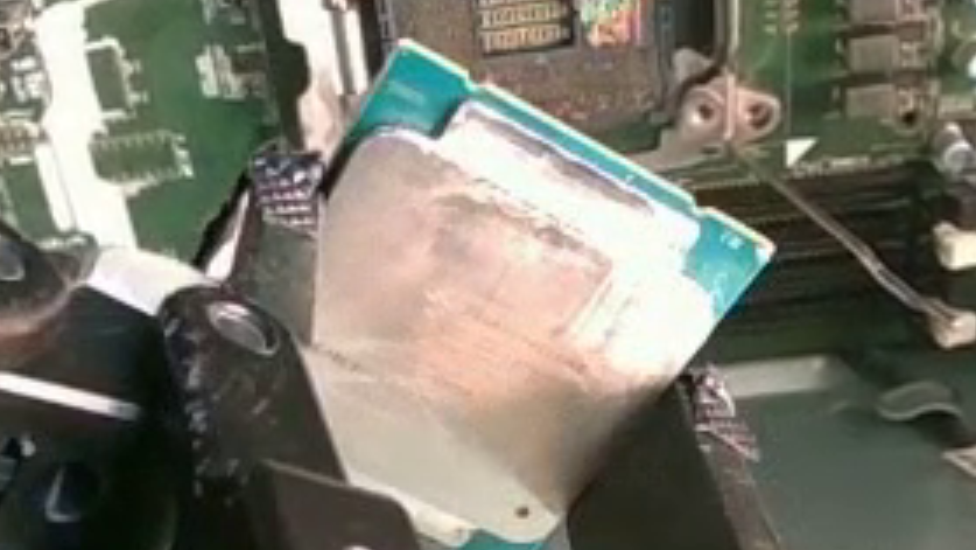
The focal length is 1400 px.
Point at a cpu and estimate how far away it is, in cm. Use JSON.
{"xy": [494, 310], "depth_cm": 14.2}
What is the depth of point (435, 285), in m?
0.141
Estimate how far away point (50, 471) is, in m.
0.107
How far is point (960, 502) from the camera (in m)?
0.288
